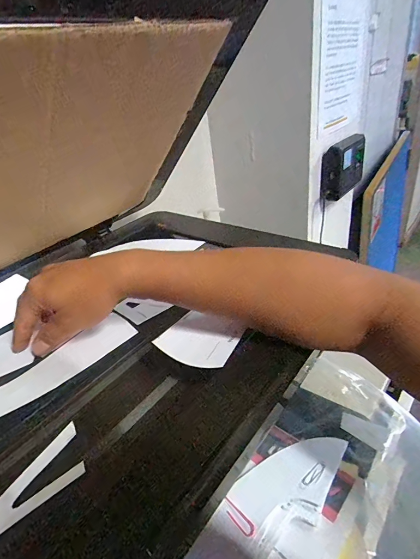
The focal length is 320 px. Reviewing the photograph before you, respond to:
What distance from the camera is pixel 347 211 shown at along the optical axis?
0.909 m

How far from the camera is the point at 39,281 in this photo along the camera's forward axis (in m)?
0.284

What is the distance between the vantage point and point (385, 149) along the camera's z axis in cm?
170.5

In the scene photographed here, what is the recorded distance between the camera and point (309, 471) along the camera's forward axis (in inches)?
12.90

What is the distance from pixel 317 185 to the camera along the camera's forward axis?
28.82 inches

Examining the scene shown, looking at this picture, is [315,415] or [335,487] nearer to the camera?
[335,487]

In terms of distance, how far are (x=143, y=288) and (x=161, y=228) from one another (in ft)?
0.895

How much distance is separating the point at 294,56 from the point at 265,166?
207 mm

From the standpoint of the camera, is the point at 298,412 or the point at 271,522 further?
the point at 298,412

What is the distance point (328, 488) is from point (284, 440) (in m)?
0.064

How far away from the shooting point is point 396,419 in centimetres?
36.8

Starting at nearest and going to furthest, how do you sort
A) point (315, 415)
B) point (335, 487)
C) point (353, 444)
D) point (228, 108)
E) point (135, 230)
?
point (335, 487)
point (353, 444)
point (315, 415)
point (135, 230)
point (228, 108)

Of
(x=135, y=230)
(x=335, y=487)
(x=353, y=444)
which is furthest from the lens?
(x=135, y=230)

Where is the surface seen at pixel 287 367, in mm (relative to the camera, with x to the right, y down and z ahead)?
(74, 85, 312)

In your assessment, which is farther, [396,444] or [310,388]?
[310,388]

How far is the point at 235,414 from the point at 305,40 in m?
0.612

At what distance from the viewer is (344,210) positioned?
905 millimetres

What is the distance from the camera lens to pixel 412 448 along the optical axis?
1.161 ft

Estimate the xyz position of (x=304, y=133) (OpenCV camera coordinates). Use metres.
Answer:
(0.189, -0.293, 0.652)

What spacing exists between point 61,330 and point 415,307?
29.3 centimetres

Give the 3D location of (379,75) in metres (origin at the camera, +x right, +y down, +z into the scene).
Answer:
(0.719, -0.868, 1.379)

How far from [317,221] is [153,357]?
576 millimetres

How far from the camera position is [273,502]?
1.022ft
